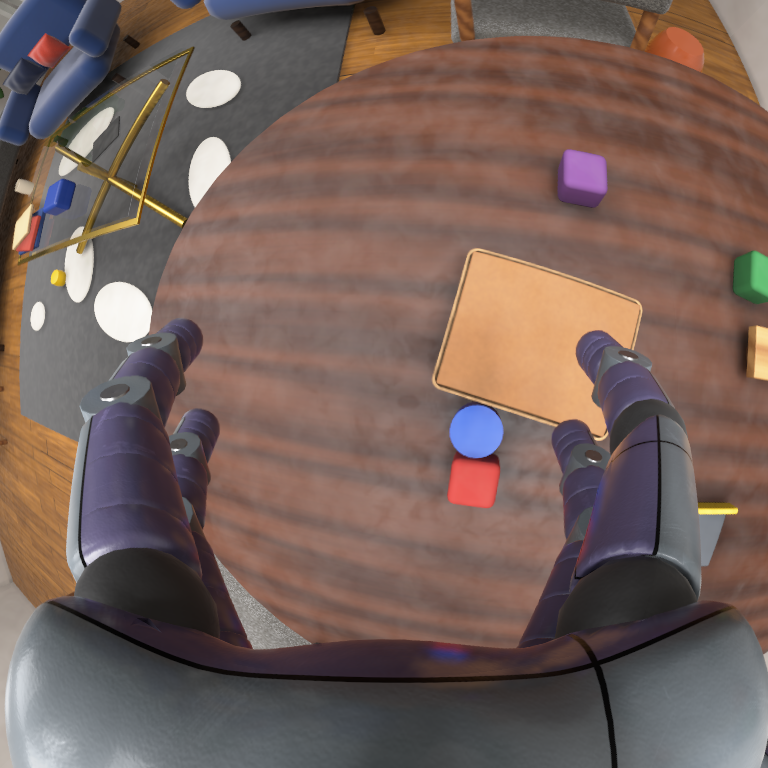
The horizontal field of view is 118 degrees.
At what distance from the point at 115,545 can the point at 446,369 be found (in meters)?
0.319

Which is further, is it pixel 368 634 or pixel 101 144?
pixel 101 144

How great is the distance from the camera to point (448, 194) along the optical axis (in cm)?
39.2

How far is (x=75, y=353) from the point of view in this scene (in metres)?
1.632

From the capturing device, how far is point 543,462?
0.382 meters

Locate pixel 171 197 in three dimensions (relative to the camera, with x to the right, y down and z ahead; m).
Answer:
(-0.979, -0.859, 1.384)

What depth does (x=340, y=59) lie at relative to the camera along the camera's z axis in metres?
1.145

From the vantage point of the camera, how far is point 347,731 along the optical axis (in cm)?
1.9

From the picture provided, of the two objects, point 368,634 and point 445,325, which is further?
point 368,634

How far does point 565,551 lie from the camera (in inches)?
3.86

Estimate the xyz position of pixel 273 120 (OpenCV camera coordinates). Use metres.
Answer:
(-0.456, -1.087, 1.233)

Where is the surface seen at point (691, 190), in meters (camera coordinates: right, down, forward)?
(0.383, -0.241, 0.310)

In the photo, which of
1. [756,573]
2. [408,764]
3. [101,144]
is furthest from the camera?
[101,144]

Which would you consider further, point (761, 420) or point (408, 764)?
point (761, 420)

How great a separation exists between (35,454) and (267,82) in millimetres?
2903

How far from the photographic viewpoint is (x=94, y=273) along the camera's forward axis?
155.8cm

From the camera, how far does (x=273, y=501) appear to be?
1.556 feet

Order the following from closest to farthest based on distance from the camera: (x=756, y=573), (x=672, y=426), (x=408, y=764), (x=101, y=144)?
(x=408, y=764)
(x=672, y=426)
(x=756, y=573)
(x=101, y=144)

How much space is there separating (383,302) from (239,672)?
0.410 meters

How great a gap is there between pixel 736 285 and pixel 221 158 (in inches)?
67.65

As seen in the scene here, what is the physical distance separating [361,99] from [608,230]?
364 millimetres

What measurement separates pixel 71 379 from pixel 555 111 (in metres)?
2.447

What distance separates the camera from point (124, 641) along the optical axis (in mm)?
25
